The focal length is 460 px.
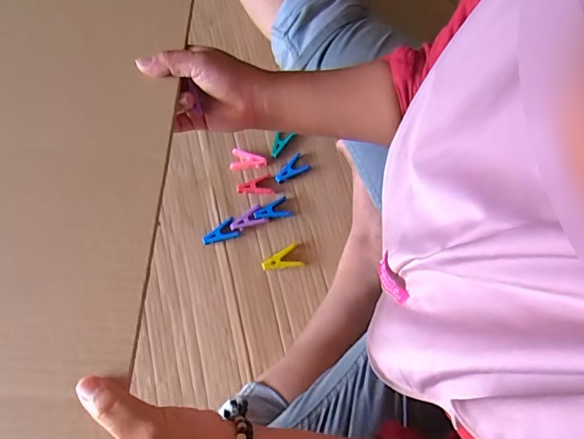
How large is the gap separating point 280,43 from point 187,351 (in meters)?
0.443

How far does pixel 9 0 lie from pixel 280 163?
0.395m

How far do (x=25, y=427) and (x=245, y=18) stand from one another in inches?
27.33

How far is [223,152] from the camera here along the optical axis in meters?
0.676

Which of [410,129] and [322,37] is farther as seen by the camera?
[322,37]

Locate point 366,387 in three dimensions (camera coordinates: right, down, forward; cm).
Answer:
(7.2, 16.2, 44.2)

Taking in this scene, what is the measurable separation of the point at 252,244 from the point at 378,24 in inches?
13.24

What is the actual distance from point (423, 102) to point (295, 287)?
0.361 metres

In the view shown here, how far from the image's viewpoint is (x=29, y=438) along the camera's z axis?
0.296 meters

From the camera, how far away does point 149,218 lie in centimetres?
36.8

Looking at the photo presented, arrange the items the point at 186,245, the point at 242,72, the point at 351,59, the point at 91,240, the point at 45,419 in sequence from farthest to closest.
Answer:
the point at 186,245, the point at 351,59, the point at 242,72, the point at 91,240, the point at 45,419

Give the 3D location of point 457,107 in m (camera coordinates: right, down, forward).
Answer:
(0.104, -0.071, 0.288)

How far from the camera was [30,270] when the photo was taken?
34.2 centimetres

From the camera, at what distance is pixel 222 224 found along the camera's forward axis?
2.071 feet

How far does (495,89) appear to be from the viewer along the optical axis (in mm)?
258

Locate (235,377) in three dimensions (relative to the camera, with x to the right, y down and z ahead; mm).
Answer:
(-73, 203, 589)

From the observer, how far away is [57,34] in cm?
62.3

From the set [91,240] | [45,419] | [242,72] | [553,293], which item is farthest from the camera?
[242,72]

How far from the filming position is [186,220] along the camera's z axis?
65.6 centimetres

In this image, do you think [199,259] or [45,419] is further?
[199,259]

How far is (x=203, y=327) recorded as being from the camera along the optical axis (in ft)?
1.990

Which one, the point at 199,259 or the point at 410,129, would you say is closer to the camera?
the point at 410,129

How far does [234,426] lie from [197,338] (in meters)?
0.282
